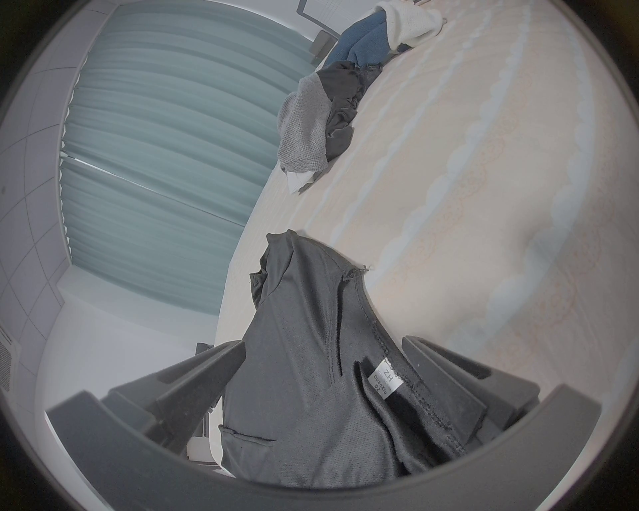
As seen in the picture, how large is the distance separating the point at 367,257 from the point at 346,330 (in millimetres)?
64

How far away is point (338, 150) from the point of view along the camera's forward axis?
0.248m

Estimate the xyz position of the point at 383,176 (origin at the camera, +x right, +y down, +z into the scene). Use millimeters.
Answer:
(64, -79, 156)

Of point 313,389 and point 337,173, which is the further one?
point 337,173

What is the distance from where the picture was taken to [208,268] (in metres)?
1.843

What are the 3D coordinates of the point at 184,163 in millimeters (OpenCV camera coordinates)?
(-1151, -786, 1122)

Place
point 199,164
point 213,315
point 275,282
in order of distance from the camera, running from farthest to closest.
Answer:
point 213,315 > point 199,164 > point 275,282

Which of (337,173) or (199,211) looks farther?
(199,211)

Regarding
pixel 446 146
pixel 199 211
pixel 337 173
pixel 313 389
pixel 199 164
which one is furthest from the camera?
pixel 199 211

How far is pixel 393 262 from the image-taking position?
0.120m

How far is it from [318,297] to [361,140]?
8.67 inches

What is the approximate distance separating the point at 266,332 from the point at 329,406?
174mm

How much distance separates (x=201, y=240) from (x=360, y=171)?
6.251 ft

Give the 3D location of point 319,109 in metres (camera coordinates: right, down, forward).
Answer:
(0.000, -0.245, 0.237)

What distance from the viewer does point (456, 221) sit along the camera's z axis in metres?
0.089

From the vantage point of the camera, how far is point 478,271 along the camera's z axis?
0.071 m

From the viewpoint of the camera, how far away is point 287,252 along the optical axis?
0.857 feet

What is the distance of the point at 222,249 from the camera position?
1727 mm

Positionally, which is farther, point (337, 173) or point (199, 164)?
point (199, 164)

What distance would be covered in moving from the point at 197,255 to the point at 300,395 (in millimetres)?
2061

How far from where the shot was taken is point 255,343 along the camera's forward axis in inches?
11.27

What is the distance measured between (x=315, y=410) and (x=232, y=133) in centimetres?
164.3

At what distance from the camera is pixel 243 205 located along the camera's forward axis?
1.497 metres
